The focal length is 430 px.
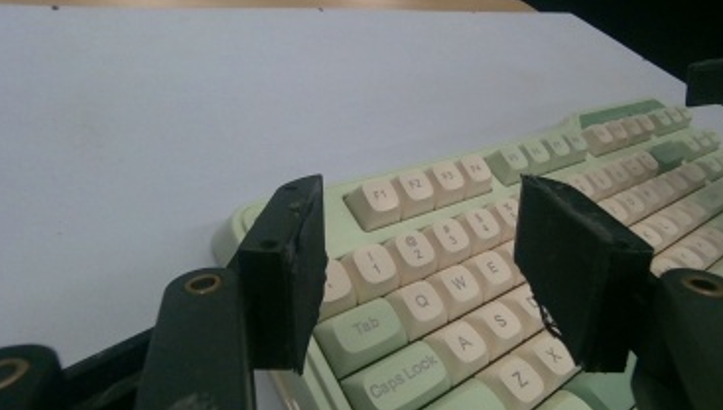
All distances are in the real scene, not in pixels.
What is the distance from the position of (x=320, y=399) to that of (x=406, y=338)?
33mm

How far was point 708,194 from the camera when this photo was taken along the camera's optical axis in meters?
0.25

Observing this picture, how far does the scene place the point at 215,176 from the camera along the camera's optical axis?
8.13 inches

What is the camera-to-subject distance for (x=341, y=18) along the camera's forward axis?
0.38 metres

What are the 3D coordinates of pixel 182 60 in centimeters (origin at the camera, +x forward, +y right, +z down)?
(27.1, -11.3, -9.1)

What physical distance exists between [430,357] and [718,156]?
0.29m

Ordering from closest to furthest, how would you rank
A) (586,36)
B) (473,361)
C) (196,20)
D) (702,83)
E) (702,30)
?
(473,361) < (702,83) < (196,20) < (586,36) < (702,30)

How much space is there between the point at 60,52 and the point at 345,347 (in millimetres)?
245

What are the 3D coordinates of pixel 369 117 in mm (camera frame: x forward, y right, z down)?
(275, 5, -57)

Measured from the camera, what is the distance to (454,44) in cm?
39.8

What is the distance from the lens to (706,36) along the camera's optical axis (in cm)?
75.2

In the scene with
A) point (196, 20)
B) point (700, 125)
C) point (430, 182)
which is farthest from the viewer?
point (700, 125)

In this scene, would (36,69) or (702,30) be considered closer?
(36,69)

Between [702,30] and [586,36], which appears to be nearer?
[586,36]

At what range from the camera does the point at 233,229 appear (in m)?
0.15

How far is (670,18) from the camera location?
0.81m

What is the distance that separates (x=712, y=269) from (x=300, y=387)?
208 millimetres

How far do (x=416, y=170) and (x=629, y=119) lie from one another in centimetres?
18.1

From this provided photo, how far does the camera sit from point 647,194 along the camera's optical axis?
0.23 metres

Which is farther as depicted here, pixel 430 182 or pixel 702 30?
pixel 702 30

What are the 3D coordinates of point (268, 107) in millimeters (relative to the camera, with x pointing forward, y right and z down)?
(257, -55, -59)

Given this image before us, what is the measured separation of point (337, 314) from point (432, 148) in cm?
15.7

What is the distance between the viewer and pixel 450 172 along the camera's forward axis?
0.618 ft
